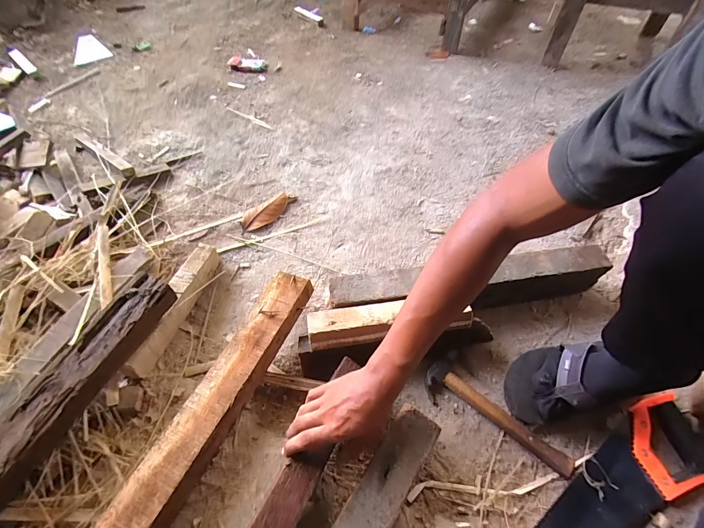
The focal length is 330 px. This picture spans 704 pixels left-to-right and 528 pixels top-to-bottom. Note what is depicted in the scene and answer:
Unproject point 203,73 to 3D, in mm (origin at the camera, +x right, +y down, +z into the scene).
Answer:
(-496, -636, 1124)

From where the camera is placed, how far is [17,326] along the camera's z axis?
517 millimetres

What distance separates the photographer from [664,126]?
0.682 ft

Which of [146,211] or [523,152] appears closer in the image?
[146,211]

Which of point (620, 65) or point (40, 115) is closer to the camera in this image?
point (40, 115)

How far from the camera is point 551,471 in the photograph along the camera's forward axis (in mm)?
481

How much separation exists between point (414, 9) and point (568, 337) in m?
1.333

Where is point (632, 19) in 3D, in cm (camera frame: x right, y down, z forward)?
(125.6, -109.1, 143.9)

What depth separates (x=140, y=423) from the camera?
19.33 inches

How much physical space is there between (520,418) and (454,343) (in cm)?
14.9

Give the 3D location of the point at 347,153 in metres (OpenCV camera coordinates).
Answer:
(-0.011, -0.308, 0.922)

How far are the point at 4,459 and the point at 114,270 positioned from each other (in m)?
0.305

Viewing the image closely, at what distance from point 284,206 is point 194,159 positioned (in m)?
0.317

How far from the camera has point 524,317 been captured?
62.8 cm

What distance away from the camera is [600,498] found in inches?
17.40

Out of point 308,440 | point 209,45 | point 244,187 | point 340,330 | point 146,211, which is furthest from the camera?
point 209,45

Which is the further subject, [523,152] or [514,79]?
[514,79]

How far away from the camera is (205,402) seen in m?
0.462

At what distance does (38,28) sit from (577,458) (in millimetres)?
2090

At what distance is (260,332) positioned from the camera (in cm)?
52.6

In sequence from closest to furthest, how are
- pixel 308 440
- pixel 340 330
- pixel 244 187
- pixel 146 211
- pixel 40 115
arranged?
pixel 308 440 < pixel 340 330 < pixel 146 211 < pixel 244 187 < pixel 40 115

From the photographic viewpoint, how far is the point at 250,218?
76.2cm

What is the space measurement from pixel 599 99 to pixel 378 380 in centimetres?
125.7
